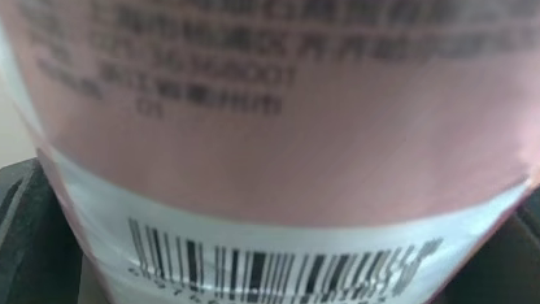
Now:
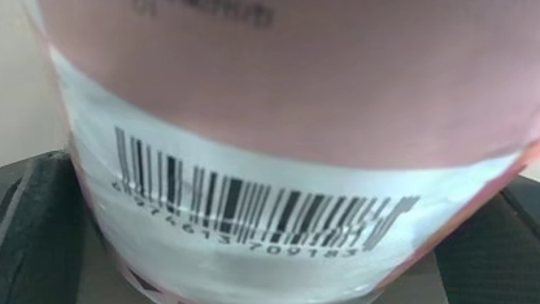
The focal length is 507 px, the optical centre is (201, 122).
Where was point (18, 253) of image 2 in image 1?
on the gripper
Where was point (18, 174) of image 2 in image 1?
on the gripper
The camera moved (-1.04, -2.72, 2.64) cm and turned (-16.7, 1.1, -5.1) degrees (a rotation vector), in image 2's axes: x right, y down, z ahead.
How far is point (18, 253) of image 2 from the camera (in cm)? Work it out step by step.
In image 1: it moves with the camera, so can't triangulate
Estimated depth ≈ 6.2 cm
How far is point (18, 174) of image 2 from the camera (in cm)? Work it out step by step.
In image 1: it moves with the camera, so can't triangulate
Estimated depth ≈ 7.3 cm
